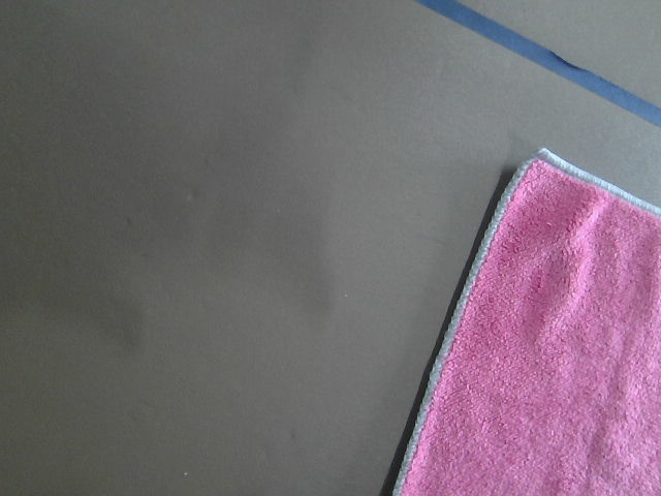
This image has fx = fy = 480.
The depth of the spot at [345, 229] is 23.6 cm.
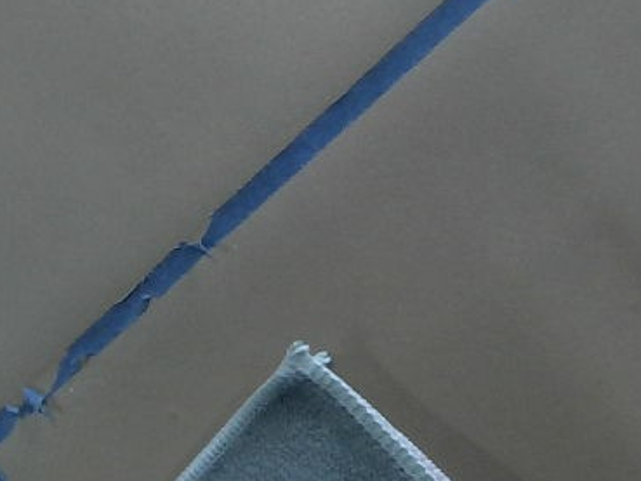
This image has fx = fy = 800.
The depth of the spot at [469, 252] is 27.8 cm.
